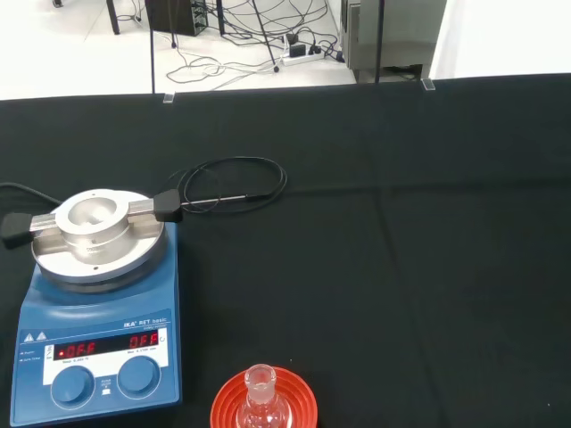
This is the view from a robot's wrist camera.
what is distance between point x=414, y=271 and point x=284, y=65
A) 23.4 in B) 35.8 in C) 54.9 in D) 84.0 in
D
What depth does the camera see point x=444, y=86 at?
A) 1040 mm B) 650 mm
A
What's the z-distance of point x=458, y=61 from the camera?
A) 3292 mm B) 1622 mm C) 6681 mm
B
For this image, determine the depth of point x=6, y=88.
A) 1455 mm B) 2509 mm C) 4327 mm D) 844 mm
B
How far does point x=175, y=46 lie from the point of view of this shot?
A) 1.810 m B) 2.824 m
B
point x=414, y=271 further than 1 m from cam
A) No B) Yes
A
